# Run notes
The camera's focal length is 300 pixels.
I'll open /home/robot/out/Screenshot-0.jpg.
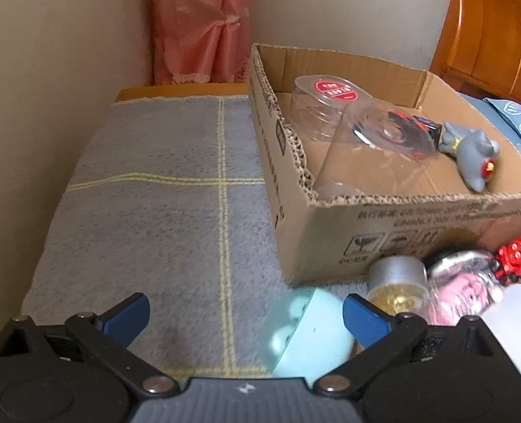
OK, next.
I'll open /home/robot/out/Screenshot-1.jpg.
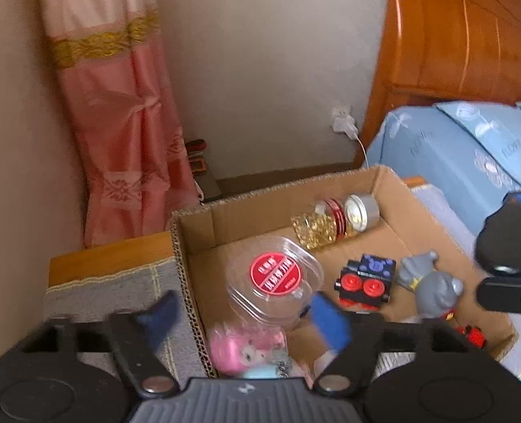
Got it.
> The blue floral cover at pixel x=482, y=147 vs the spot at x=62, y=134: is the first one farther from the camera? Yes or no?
yes
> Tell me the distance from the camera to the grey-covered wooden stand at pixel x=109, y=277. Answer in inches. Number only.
11.4
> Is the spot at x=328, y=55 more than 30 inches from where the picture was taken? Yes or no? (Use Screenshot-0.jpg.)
no
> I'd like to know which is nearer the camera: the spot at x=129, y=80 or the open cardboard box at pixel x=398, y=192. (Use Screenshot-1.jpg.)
open cardboard box at pixel x=398, y=192
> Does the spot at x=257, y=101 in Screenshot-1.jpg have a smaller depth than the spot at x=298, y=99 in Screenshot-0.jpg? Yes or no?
no
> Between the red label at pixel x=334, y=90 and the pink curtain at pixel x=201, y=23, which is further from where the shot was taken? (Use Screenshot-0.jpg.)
pink curtain
